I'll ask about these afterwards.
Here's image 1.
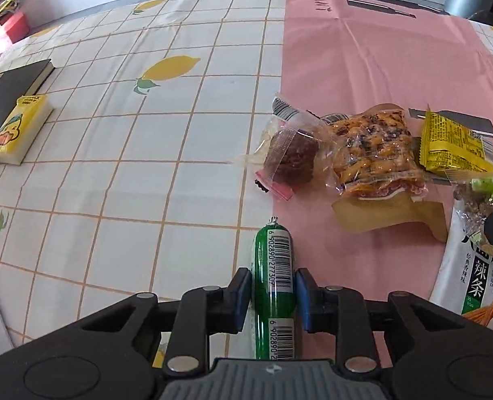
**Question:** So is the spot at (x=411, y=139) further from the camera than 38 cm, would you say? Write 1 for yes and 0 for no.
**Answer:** 0

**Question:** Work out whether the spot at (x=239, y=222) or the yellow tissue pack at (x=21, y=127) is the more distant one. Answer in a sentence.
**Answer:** That's the yellow tissue pack at (x=21, y=127).

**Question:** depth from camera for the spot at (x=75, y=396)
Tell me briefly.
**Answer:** 4.4 cm or so.

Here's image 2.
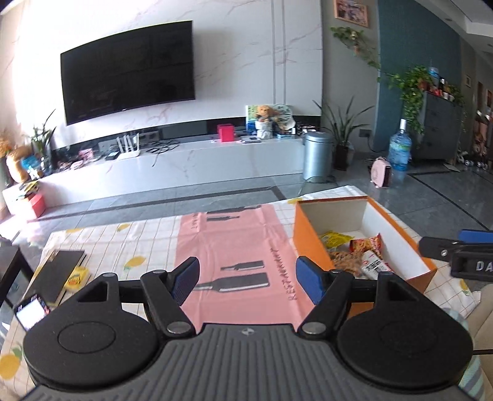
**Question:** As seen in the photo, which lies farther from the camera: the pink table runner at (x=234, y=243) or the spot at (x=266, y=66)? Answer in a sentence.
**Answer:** The spot at (x=266, y=66) is the farther one.

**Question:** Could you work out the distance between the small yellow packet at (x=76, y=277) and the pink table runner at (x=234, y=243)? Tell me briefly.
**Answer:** Estimated: 41.6 cm.

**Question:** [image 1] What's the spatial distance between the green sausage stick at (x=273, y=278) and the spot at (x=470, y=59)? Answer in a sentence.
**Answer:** My estimate is 35.6 cm.

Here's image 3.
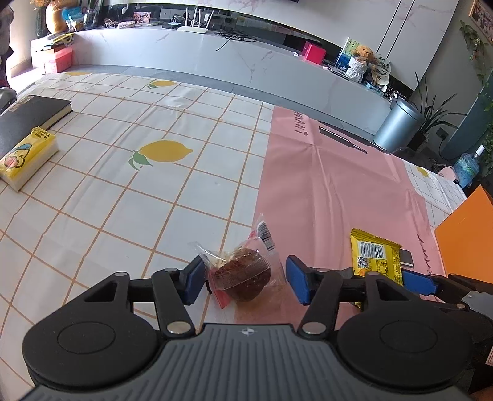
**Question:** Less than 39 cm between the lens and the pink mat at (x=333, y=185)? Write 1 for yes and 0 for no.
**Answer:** 1

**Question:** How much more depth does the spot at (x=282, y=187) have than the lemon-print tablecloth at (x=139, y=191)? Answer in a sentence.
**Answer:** The gap is 5.0 cm.

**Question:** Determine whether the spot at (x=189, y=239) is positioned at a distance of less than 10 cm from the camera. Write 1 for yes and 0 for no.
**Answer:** 0

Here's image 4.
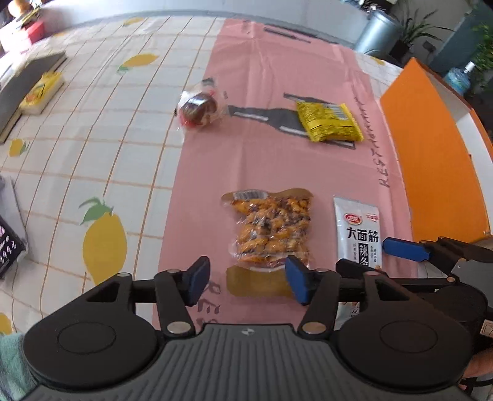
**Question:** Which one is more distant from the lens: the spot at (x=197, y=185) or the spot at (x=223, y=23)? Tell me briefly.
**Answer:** The spot at (x=223, y=23), by depth.

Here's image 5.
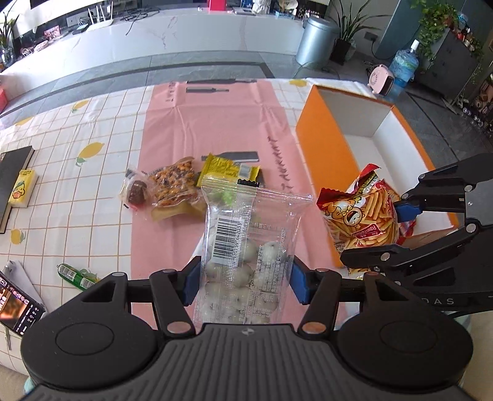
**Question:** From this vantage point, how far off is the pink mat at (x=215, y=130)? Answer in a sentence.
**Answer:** It's about 41.8 cm away.

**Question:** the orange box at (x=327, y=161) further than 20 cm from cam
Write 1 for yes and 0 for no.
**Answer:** 1

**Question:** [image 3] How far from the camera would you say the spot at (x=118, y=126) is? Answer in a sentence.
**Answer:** It's roughly 23.8 cm from the lens.

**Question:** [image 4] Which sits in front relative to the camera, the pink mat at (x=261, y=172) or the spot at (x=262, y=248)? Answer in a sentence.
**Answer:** The spot at (x=262, y=248) is in front.

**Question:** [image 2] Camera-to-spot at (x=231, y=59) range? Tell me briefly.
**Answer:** Somewhere near 163.4 cm.

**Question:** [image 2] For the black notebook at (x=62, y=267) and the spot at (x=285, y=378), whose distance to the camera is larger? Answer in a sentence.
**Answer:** It's the black notebook at (x=62, y=267).

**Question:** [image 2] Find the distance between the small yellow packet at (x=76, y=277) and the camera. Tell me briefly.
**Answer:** Roughly 41.8 cm.

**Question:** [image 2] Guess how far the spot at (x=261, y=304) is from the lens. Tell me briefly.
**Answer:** Approximately 40.7 cm.

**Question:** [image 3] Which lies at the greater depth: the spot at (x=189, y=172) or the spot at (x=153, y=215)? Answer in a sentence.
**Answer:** The spot at (x=189, y=172) lies farther out.

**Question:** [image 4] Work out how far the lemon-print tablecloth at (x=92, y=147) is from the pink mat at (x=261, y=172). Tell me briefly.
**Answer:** About 19.1 cm.

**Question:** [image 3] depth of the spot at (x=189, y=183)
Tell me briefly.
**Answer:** Depth: 21.2 cm.

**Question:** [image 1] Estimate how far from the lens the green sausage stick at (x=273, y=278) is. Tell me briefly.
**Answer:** 13.4 cm, roughly.

